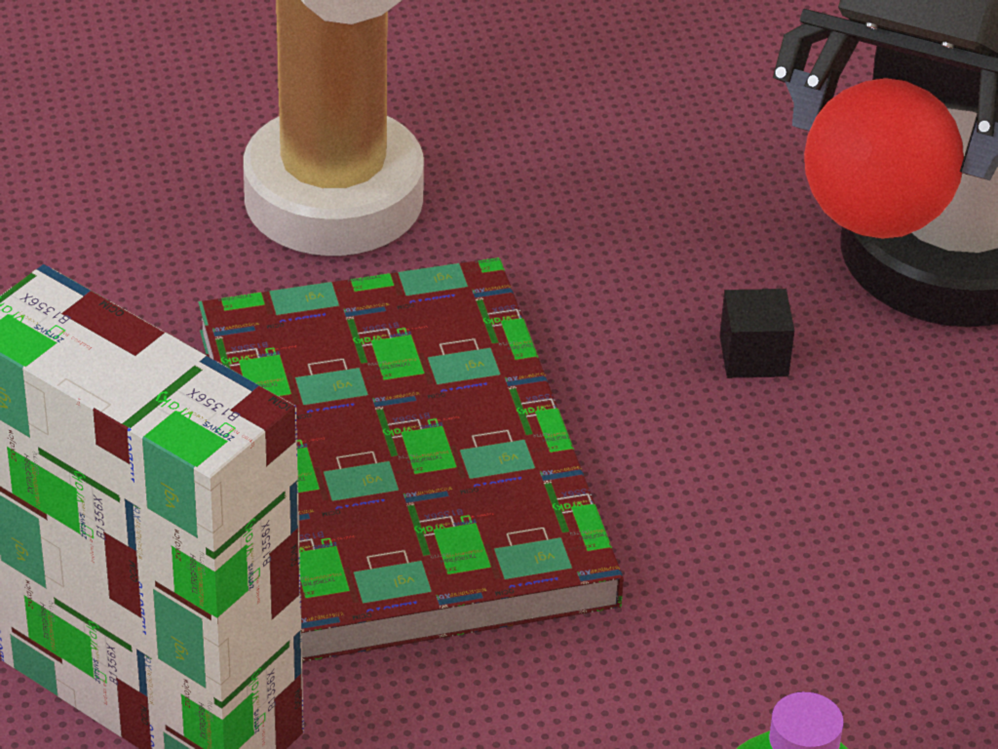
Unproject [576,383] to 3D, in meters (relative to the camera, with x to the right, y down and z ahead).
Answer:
(0.042, 0.005, 1.655)

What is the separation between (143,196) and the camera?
5.773 feet

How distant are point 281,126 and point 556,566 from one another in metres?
0.338

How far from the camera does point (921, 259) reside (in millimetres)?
1685

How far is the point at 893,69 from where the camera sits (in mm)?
1610

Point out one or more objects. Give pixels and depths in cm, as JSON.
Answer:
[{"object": "block", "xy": [756, 333], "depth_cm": 164.0}]

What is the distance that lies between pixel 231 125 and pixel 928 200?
657 millimetres

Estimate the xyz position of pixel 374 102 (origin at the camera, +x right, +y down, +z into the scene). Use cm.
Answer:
(-6.9, -15.0, 168.9)

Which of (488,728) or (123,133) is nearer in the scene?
(488,728)

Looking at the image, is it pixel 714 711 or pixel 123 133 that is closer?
pixel 714 711

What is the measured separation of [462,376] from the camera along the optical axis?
5.329 ft

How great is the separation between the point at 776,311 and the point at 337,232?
0.252 meters

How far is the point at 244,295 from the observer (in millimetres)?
1667

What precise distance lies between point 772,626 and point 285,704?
0.257m

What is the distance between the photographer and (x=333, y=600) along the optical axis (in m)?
1.505

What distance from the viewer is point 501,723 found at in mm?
1479

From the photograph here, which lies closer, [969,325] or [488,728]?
[488,728]

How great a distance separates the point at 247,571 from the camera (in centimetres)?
135.0
